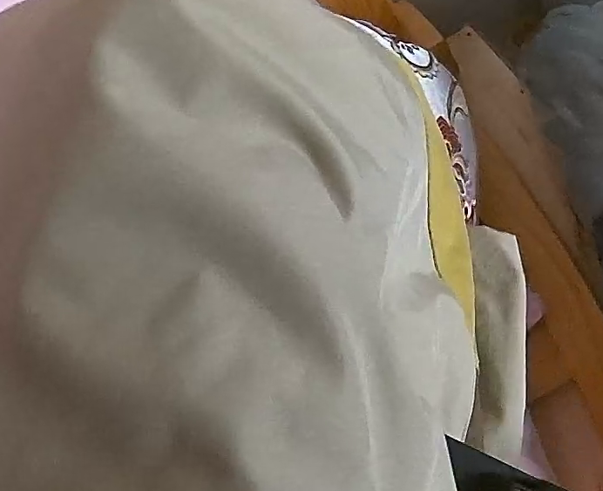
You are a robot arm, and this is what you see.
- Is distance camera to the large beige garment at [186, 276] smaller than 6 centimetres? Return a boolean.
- False
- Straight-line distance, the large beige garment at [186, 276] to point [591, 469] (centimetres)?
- Estimated: 49.8 centimetres.
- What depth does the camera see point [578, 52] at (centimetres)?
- Its depth is about 50.9 centimetres.
